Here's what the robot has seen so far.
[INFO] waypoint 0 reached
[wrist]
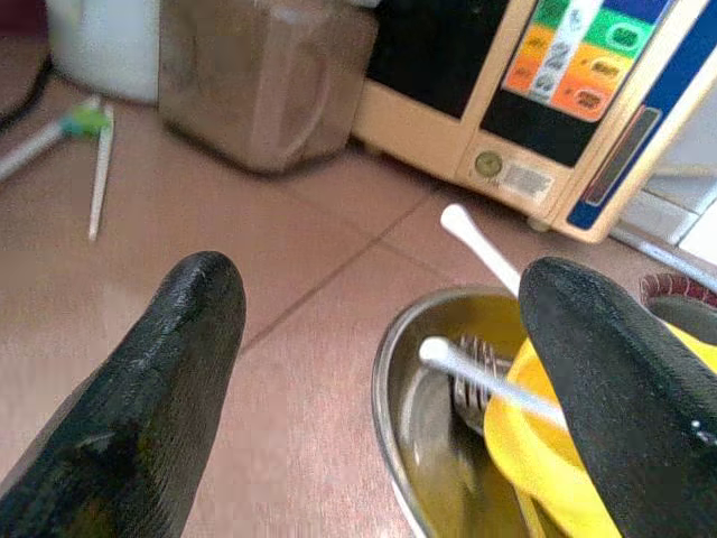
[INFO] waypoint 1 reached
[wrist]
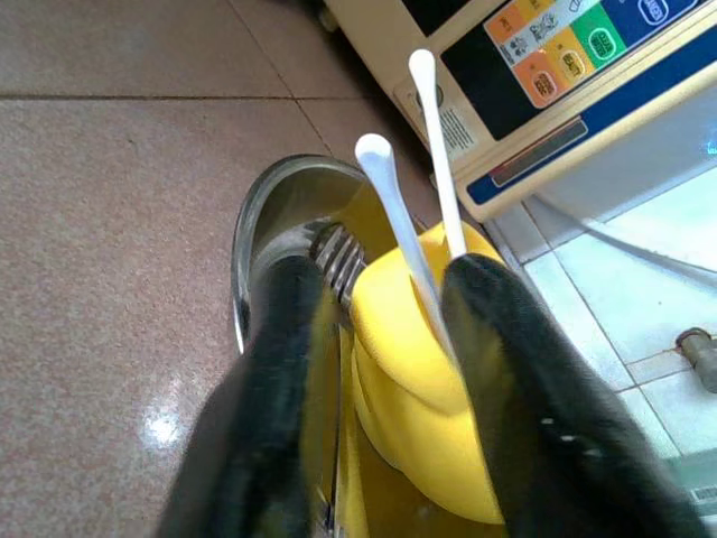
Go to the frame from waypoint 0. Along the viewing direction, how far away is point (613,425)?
0.071 meters

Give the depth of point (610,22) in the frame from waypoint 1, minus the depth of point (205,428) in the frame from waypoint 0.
0.191 meters

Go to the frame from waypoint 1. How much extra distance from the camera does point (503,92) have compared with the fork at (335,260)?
0.140 meters

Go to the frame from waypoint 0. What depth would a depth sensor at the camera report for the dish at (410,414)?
0.188 meters

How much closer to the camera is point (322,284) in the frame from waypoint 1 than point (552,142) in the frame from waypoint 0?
0.210 meters

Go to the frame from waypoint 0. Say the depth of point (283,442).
0.163 meters

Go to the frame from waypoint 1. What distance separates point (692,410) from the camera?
0.519 meters

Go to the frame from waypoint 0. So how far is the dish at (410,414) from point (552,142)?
0.222 meters

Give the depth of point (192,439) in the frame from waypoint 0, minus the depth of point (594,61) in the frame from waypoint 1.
-0.207 meters

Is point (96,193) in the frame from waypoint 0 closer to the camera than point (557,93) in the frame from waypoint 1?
Yes

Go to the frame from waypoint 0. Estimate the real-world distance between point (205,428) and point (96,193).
0.210 meters

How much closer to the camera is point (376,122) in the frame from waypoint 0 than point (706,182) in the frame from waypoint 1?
0.079 meters

